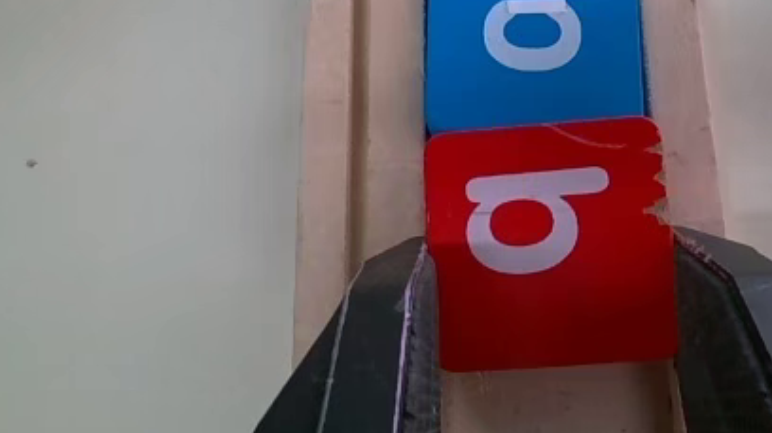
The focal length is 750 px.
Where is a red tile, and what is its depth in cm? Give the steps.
Location: (549, 235)
Edges: (540, 127), (560, 364)
Size in pixels = √((560 - 540)² + (364 - 127)²) = 238 px
True size ≈ 3.1 cm
Distance = focal length × true size / size in pixels = 750 × 3.1 / 238 = 9.8 cm
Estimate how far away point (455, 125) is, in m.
0.112
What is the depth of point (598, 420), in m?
0.103
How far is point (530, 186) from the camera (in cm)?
9.8
